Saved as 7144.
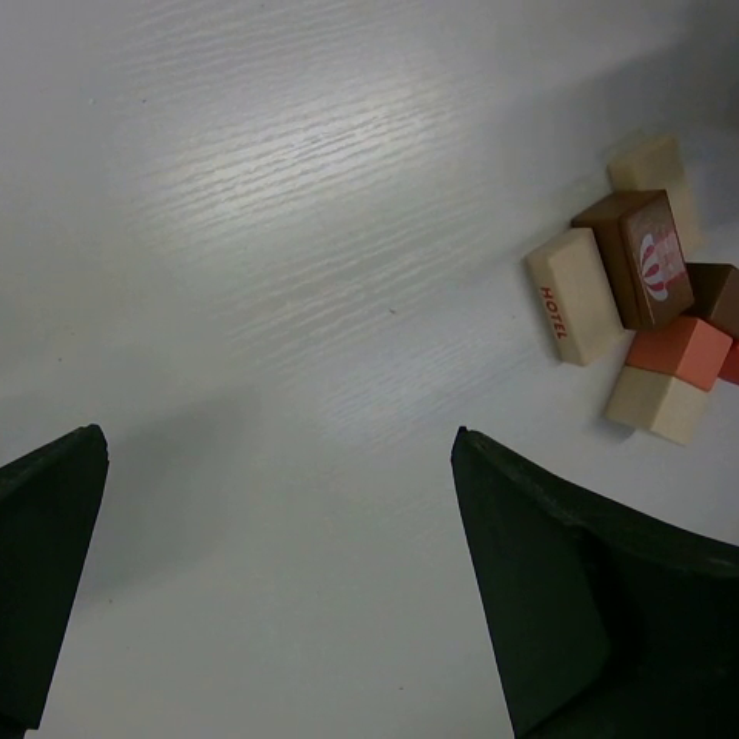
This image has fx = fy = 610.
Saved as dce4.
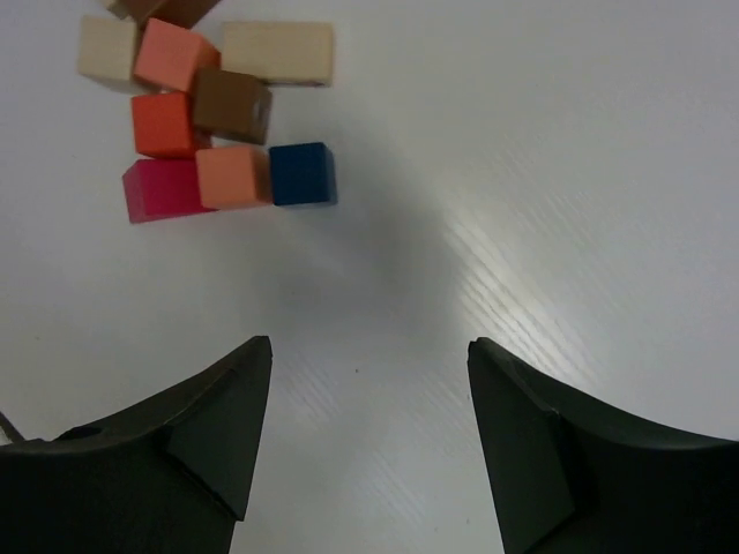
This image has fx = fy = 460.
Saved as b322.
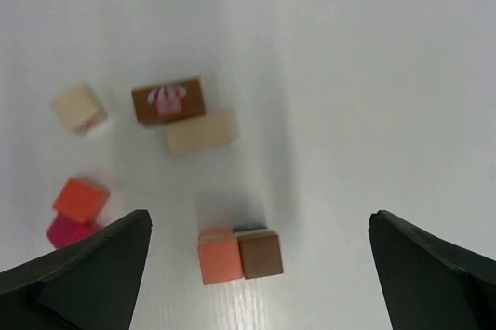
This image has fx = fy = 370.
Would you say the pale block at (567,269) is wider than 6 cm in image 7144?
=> no
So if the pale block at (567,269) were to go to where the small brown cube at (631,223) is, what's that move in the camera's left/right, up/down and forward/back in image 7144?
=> right: 2.4 cm, then up: 1.9 cm, then back: 1.1 cm
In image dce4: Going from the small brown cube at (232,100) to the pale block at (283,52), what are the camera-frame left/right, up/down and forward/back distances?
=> right: 2.3 cm, then up: 3.0 cm, then forward: 1.0 cm
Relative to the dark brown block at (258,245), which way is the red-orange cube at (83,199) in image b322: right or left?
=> left
